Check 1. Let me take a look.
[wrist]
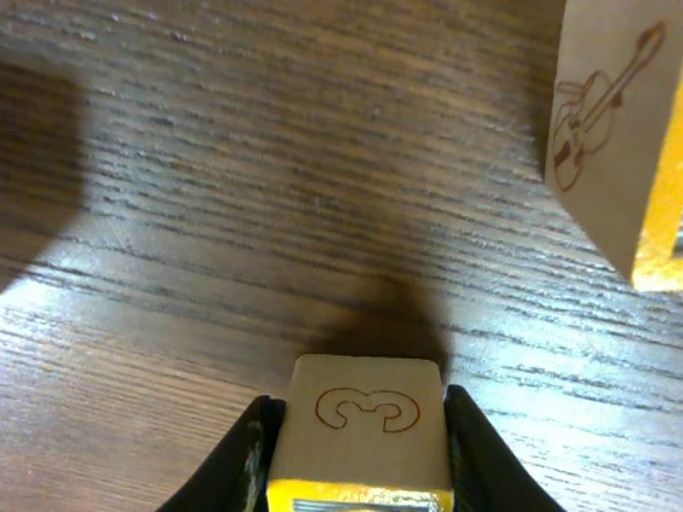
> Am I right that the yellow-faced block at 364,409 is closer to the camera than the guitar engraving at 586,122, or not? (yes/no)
No
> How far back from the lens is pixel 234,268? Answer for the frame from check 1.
9 centimetres
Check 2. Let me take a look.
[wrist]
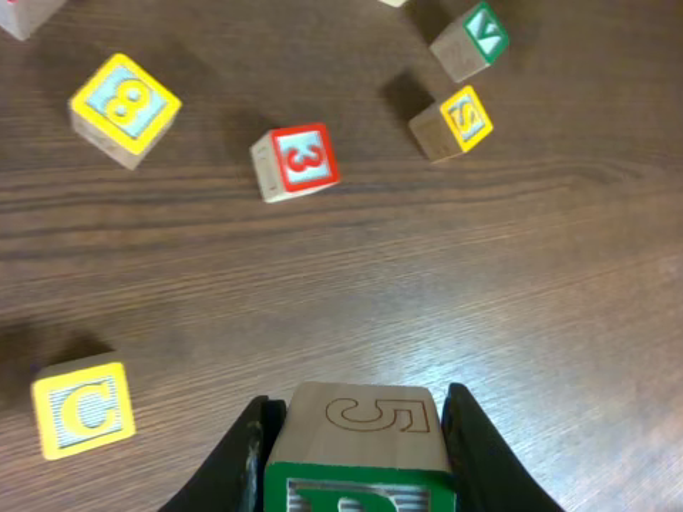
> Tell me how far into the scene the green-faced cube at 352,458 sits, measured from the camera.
8 centimetres
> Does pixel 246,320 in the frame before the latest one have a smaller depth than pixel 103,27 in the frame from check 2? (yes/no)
Yes
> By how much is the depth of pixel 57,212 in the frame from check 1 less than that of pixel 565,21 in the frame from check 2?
28 centimetres
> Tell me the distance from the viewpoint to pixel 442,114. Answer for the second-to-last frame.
7 centimetres
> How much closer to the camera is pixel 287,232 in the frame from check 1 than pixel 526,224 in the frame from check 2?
25 centimetres
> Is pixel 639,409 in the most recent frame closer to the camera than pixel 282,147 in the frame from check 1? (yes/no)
No
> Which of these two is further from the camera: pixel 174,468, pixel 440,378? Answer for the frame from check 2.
Pixel 440,378
